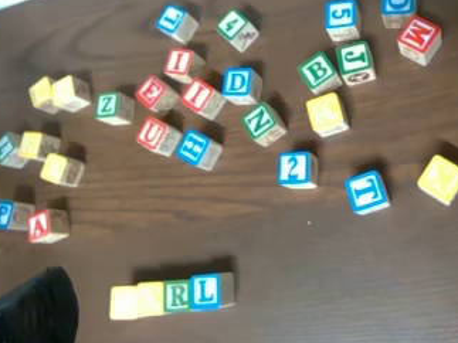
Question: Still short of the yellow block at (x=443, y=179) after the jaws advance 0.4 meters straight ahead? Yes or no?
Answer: no

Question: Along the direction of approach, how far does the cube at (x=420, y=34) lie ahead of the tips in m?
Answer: Around 0.347 meters to go.

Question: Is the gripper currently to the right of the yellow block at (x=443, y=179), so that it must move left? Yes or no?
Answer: no

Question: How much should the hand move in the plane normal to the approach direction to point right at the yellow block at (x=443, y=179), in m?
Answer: Shift 0.124 meters to the right and 0.130 meters down.

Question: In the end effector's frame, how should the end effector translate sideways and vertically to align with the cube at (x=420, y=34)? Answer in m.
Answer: To center the cube at (x=420, y=34) on the tool axis, the gripper moves 0.115 meters to the right and 0.031 meters down.

